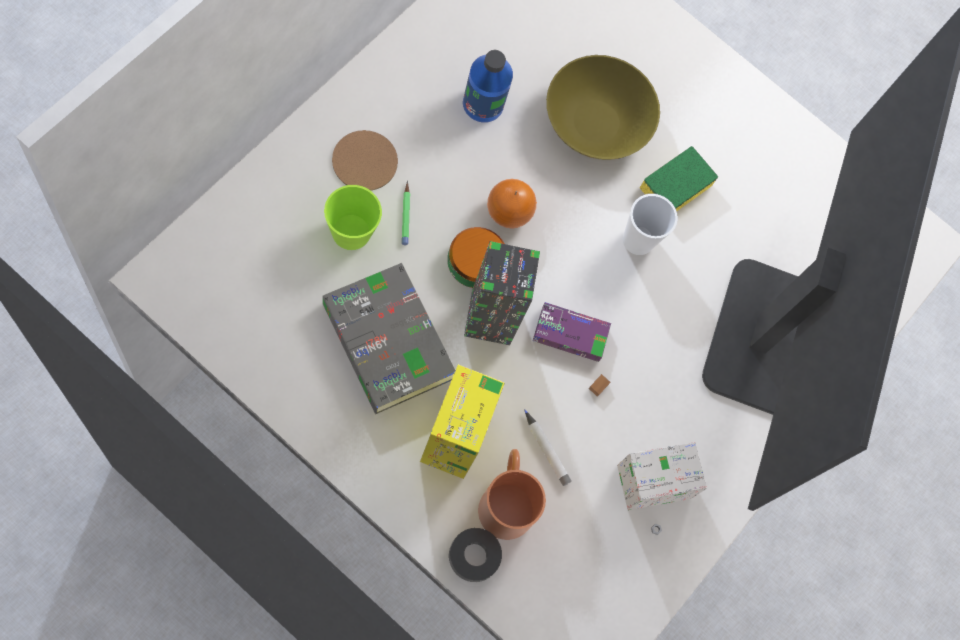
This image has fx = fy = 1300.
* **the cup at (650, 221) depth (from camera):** 1.92 m
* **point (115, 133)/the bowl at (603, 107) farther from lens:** the bowl at (603, 107)
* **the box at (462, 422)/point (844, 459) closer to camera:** point (844, 459)
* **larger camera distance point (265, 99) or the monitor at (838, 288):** point (265, 99)
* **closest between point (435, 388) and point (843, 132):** point (435, 388)
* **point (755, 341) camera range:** 1.87 m
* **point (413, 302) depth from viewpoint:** 1.83 m
